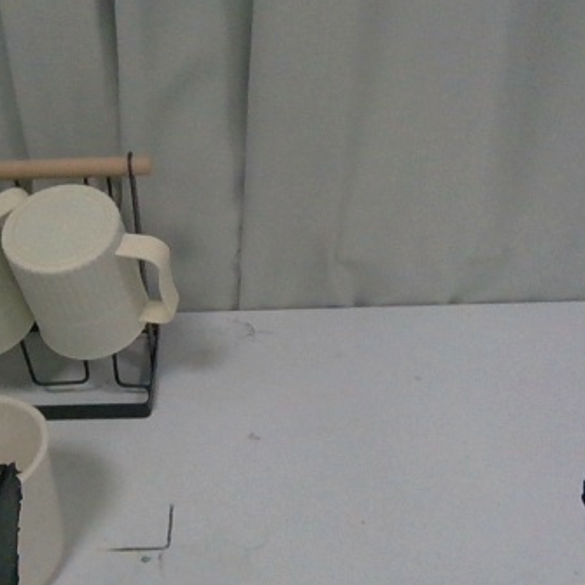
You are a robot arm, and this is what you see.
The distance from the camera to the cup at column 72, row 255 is 41.9 cm.
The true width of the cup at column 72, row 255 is 8.8 cm.
